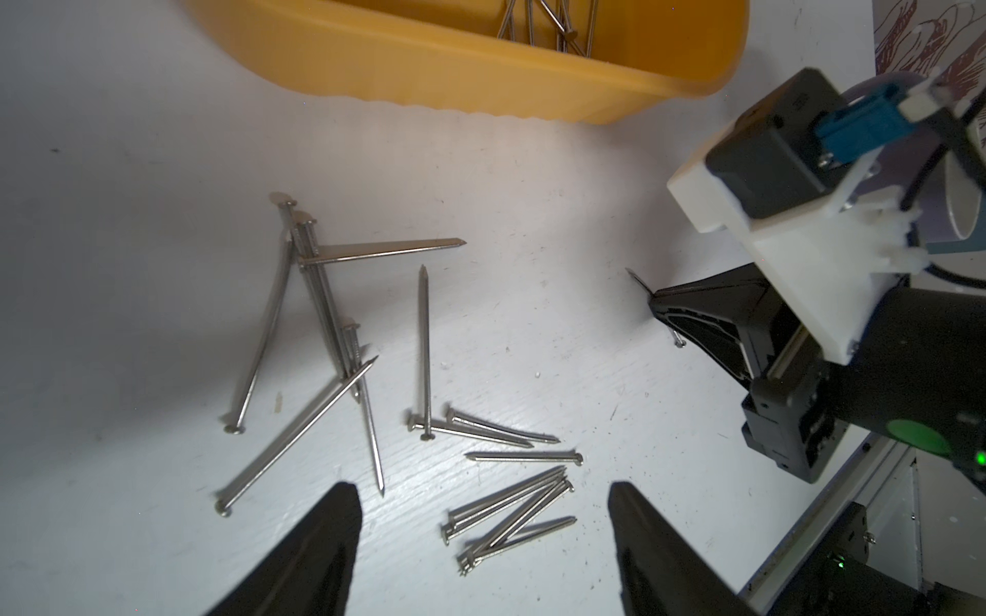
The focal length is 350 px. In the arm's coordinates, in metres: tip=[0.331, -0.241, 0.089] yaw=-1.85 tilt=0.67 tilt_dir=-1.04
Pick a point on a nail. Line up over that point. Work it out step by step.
Nail: at (484, 456)
Where the gripper would land: (413, 419)
Offset right in the picture ≈ 0.037 m
Offset up in the picture ≈ -0.024 m
Picture right, in the arm's axes = (cos(yaw), sin(yaw)) = (cos(-1.85), sin(-1.85)) = (-0.276, -0.961)
Picture up, in the arm's axes = (-sin(yaw), cos(yaw)) = (0.961, -0.276)
Move = offset right · picture right + offset up · picture up = 0.037 · (-0.276, -0.961) + (-0.024) · (0.961, -0.276) = (-0.033, -0.029) m
Target = tip + move = (0.331, -0.241) + (-0.033, -0.029) = (0.298, -0.270) m
Length of the move = √((-0.033)² + (-0.029)²) = 0.044 m
Lined up to begin with (within 0.02 m)? 0.044 ≥ 0.02, so no
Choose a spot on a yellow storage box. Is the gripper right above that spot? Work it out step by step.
Yellow storage box: at (409, 52)
Where the gripper would land: (413, 419)
Offset right in the picture ≈ -0.018 m
Offset up in the picture ≈ 0.119 m
Picture right, in the arm's axes = (cos(yaw), sin(yaw)) = (cos(-1.85), sin(-1.85)) = (-0.276, -0.961)
Picture up, in the arm's axes = (-sin(yaw), cos(yaw)) = (0.961, -0.276)
Move = offset right · picture right + offset up · picture up = -0.018 · (-0.276, -0.961) + 0.119 · (0.961, -0.276) = (0.119, -0.016) m
Target = tip + move = (0.331, -0.241) + (0.119, -0.016) = (0.450, -0.257) m
Length of the move = √(0.119² + (-0.016)²) = 0.120 m
Lined up (within 0.02 m)? 0.120 ≥ 0.02, so no
